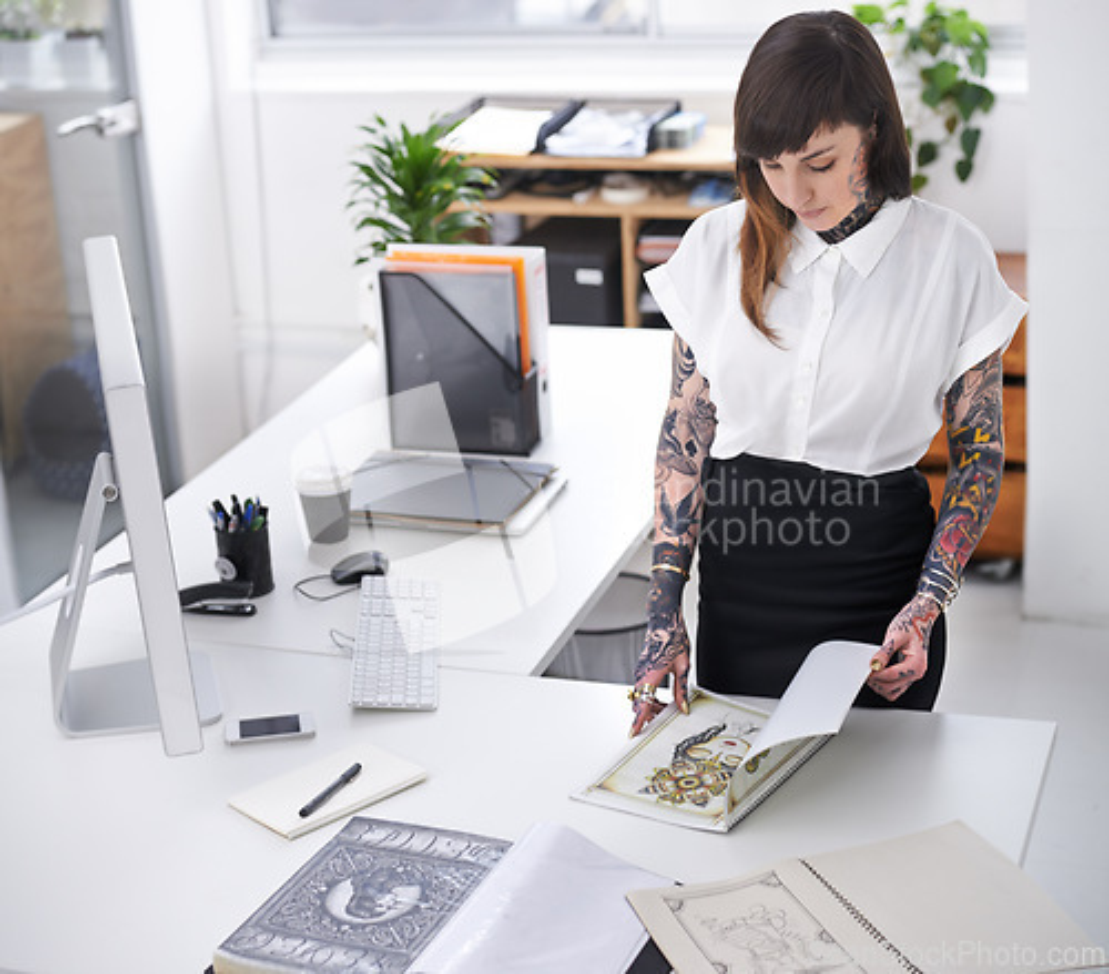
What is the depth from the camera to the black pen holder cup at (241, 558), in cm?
230.5
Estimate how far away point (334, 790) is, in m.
1.795
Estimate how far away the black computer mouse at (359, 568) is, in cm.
235.7
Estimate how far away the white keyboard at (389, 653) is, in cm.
210.7
